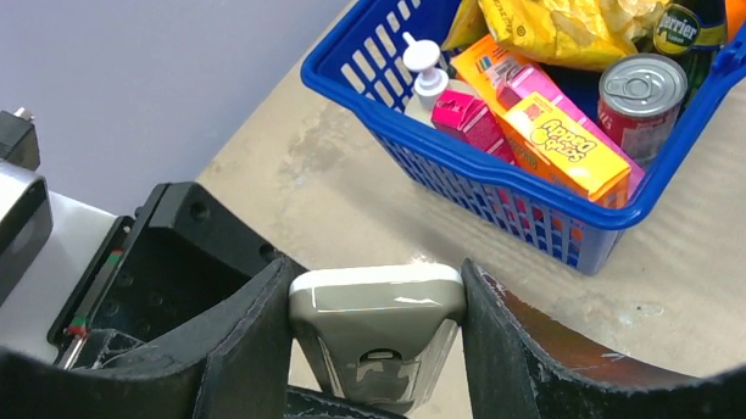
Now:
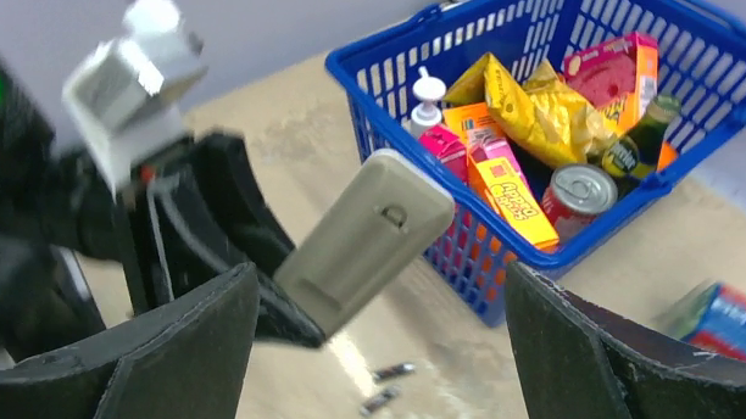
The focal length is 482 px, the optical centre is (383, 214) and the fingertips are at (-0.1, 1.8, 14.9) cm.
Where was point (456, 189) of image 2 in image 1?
[486, 169]
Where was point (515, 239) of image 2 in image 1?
[571, 204]
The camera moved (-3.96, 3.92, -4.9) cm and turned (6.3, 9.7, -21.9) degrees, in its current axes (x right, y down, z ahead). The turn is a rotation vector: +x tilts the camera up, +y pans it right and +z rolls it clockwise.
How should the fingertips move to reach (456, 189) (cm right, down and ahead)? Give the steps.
Same point in image 1: (486, 169)
Lens distortion: small
Without the rotation = (486, 169) rotated by (-6.3, -9.7, 21.9) degrees = (404, 247)
Disparity in y = 247 - 189 = 58 px
Pixels from centre = 247 - 214 = 33 px
Depth = (focal length · move down - pixels from centre · move ahead) / disparity = (482 · 3.92 - 33 · (-4.9)) / 58 = (1889.44 - (-161.7)) / 58 = 2051.14 / 58 = 35.4 cm
Right of the camera = (x - centre x) · depth / focal length = (456 - 383) · 35.4 / 482 = 5.4 cm
Down from the camera = (y - centre y) · depth / focal length = (189 - 214) · 35.4 / 482 = -1.8 cm
From the fingertips = (right, down, depth) - fingertips = (5.4, -1.8, 35.4) - (-0.1, 1.8, 14.9) = (5.5, -3.6, 20.5) cm
Would closing now pinch that exact spot? no
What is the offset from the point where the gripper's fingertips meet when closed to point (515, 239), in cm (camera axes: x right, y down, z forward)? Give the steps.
Same point in image 1: (571, 204)
Lens distortion: small
Without the rotation = (571, 204) rotated by (-6.3, -9.7, 21.9) degrees = (466, 308)
Disparity in y = 308 - 239 = 69 px
Pixels from centre = 308 - 214 = 94 px
Depth = (focal length · move down - pixels from centre · move ahead) / disparity = (482 · 3.92 - 94 · (-4.9)) / 69 = (1889.44 - (-460.6)) / 69 = 2350.04 / 69 = 34.1 cm
Right of the camera = (x - centre x) · depth / focal length = (515 - 383) · 34.1 / 482 = 9.3 cm
Down from the camera = (y - centre y) · depth / focal length = (239 - 214) · 34.1 / 482 = 1.8 cm
From the fingertips = (right, down, depth) - fingertips = (9.3, 1.8, 34.1) - (-0.1, 1.8, 14.9) = (9.4, 0.0, 19.2) cm
Would closing now pinch that exact spot? no
